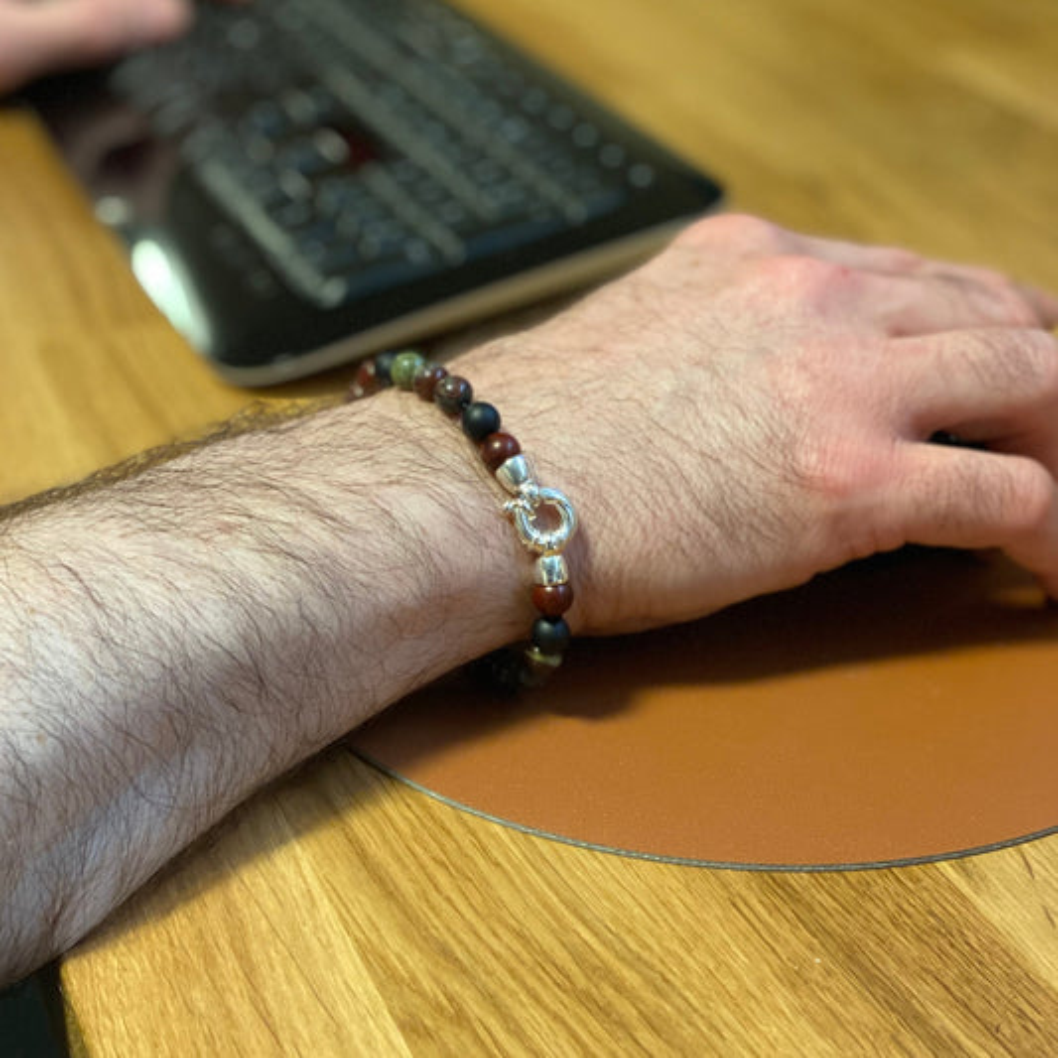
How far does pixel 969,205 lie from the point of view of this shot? 20.9 inches
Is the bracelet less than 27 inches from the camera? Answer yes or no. yes
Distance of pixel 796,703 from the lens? 14.7 inches
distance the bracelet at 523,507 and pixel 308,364 3.8 inches
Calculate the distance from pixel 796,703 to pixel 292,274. 6.7 inches
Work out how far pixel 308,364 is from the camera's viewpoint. 17.6 inches
